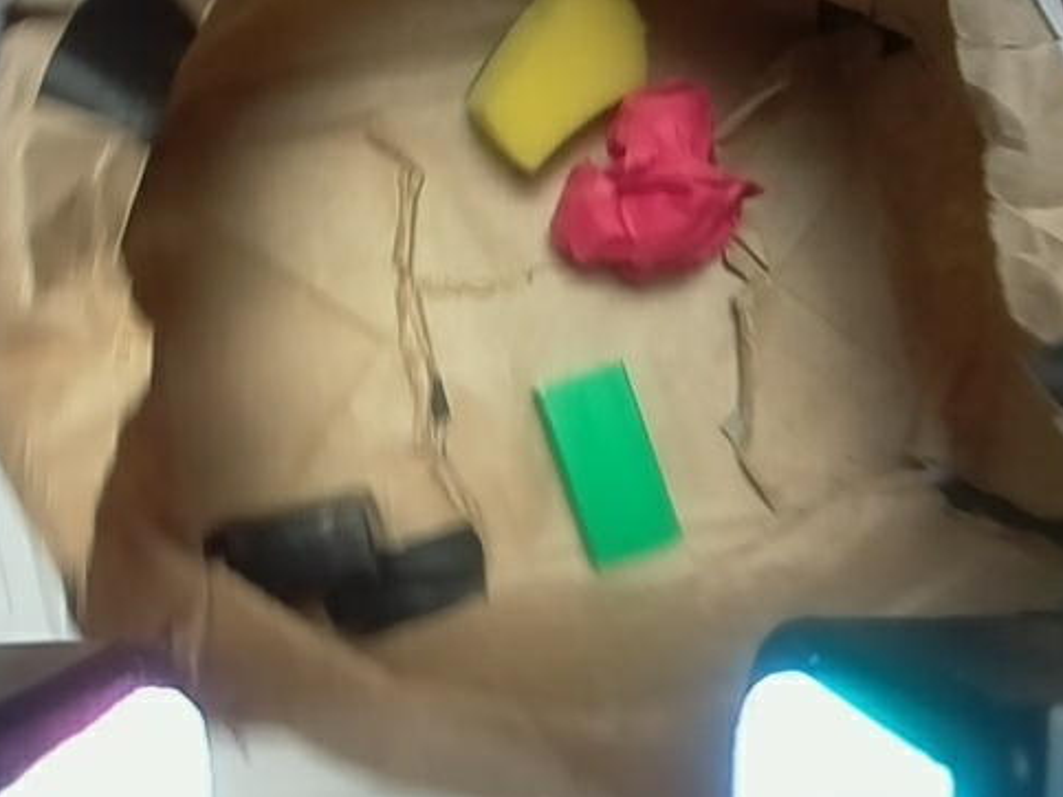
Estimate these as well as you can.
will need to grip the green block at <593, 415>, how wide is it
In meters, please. 0.030 m.
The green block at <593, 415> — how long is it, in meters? 0.060 m.
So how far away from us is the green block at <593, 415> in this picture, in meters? 0.229 m.
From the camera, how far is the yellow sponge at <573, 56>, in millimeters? 211 mm.
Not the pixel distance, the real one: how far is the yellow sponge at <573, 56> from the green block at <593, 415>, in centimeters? 10.8 cm.
